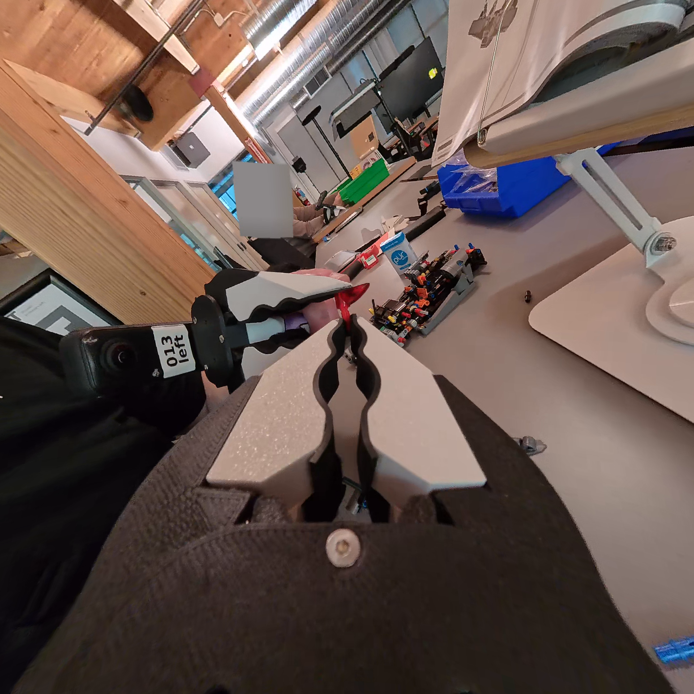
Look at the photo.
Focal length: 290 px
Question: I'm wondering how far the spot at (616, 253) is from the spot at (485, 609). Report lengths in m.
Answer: Around 0.371 metres.

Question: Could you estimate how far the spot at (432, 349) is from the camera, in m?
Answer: 0.368 metres, roughly.

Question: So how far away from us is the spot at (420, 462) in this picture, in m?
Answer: The camera is 0.068 metres from the spot at (420, 462).

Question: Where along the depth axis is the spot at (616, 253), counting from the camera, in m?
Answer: About 0.288 metres.

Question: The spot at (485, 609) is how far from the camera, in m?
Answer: It's about 0.043 metres away.

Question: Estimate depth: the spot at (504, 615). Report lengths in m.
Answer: The depth is 0.042 metres.

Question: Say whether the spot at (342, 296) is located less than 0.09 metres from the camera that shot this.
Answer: Nope.

